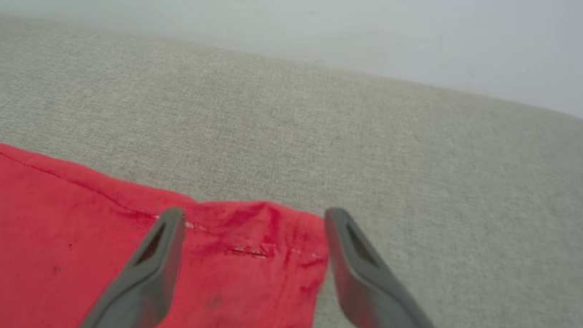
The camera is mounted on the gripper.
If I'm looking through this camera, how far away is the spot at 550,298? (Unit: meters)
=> Approximately 0.183 meters
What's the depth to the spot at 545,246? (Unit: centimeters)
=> Approximately 20.7 centimeters
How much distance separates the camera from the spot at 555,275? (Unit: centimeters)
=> Approximately 19.4 centimeters
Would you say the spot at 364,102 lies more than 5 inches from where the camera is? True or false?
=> True
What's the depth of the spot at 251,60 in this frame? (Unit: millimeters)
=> Approximately 317 millimeters
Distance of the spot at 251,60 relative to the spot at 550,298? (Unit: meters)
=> Approximately 0.266 meters
